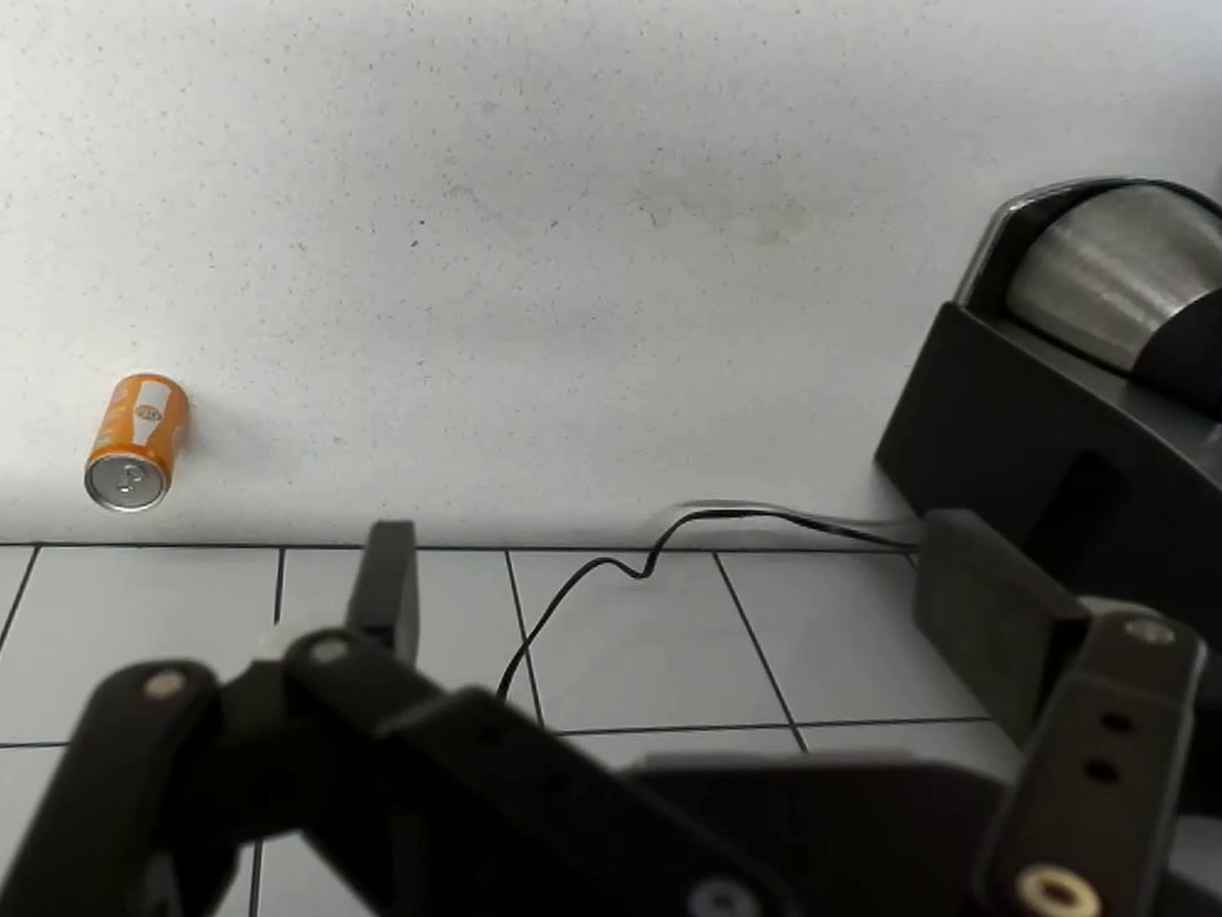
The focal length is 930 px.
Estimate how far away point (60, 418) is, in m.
0.722
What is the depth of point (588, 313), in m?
0.726
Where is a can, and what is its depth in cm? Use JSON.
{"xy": [128, 465], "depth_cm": 63.4}
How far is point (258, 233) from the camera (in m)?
0.654
